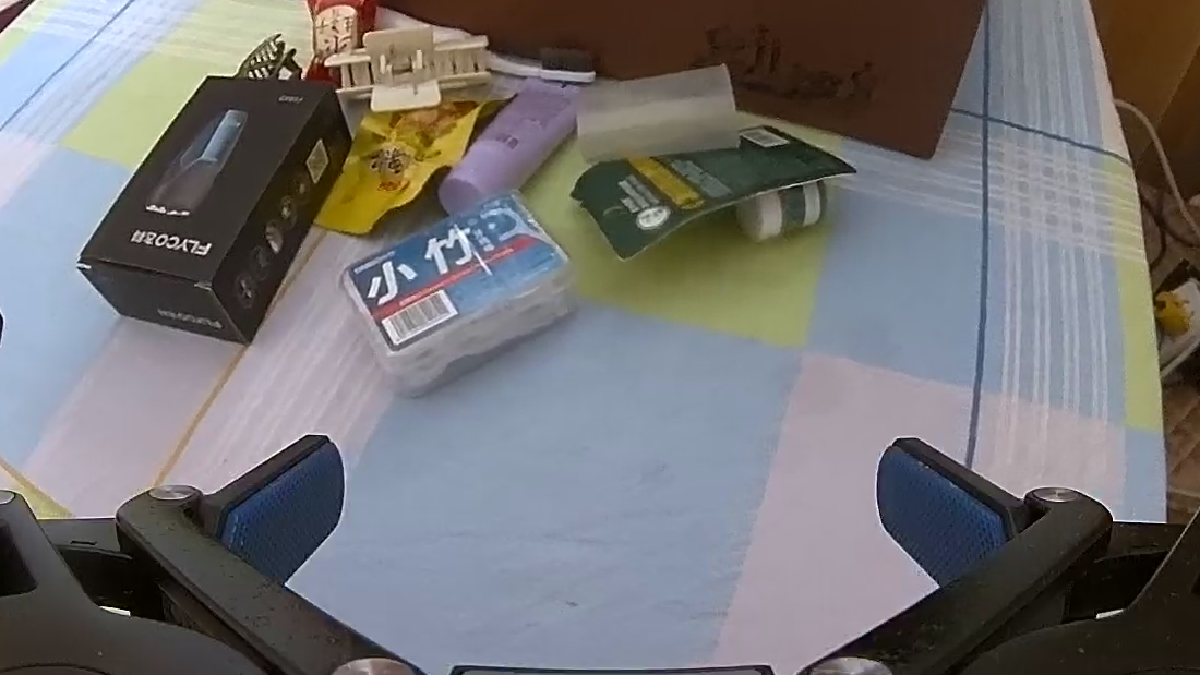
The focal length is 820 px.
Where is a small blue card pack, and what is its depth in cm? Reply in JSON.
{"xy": [477, 278], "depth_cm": 31.0}
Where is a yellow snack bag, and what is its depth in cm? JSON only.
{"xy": [397, 151], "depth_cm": 37.2}
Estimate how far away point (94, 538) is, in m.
0.077
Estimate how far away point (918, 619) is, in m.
0.064
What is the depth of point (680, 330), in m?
0.330
